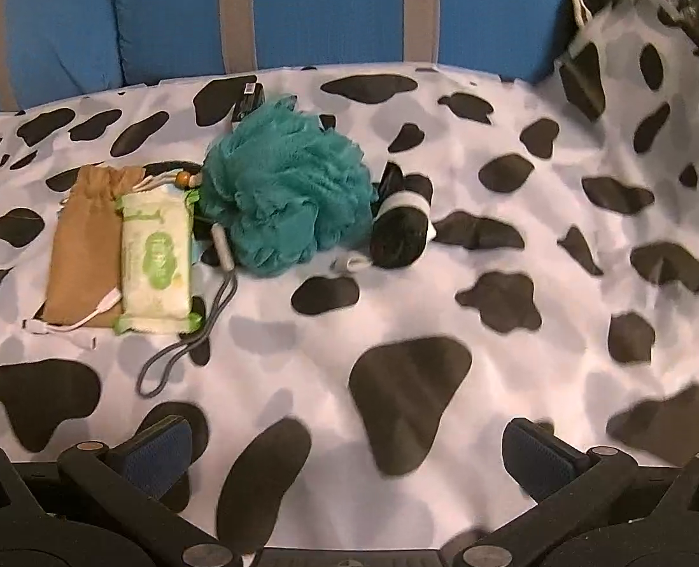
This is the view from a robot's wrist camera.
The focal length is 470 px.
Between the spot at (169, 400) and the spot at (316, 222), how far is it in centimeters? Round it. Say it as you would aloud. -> sixteen centimetres
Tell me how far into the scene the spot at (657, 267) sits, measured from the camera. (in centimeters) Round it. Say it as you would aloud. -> thirty-three centimetres
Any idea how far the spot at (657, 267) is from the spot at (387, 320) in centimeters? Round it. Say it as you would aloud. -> twenty-three centimetres
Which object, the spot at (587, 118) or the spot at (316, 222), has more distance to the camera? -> the spot at (587, 118)
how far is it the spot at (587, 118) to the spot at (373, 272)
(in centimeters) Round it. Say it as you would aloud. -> thirty-three centimetres
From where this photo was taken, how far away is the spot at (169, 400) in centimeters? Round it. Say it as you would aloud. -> twenty-nine centimetres
